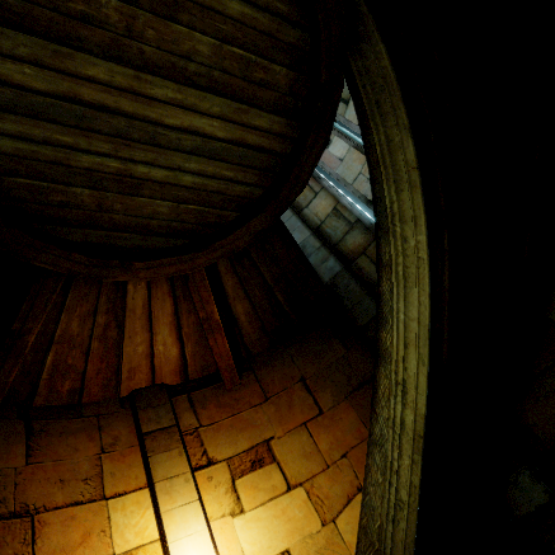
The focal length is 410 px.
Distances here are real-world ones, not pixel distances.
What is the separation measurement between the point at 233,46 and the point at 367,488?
3.62 meters

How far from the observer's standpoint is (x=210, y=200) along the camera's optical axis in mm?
4345

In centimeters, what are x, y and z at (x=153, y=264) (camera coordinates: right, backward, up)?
(-131, -428, 13)

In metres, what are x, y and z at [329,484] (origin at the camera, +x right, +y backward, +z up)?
(0.67, -5.13, -2.66)

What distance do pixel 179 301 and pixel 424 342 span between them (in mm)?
3293

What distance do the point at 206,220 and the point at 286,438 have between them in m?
3.26

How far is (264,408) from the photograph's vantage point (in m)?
6.03

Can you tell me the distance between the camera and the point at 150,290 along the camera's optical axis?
5047 mm

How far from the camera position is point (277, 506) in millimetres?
5014

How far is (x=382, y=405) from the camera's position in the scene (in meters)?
2.89

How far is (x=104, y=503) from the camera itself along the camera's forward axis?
473 cm

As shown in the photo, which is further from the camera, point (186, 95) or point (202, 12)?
point (186, 95)

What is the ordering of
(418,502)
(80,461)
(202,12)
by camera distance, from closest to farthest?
1. (418,502)
2. (202,12)
3. (80,461)

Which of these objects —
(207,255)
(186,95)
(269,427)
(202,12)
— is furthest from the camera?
(269,427)

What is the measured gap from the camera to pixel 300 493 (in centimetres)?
511

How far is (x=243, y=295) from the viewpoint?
19.0ft

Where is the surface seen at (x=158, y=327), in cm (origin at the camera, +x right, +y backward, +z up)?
(-162, -547, -68)

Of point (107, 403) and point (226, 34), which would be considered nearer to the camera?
point (226, 34)

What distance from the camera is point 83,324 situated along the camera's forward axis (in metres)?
4.92

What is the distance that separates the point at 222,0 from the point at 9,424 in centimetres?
527

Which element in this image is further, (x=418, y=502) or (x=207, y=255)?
(x=207, y=255)

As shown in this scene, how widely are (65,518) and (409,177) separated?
509 centimetres

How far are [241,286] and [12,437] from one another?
11.2 feet
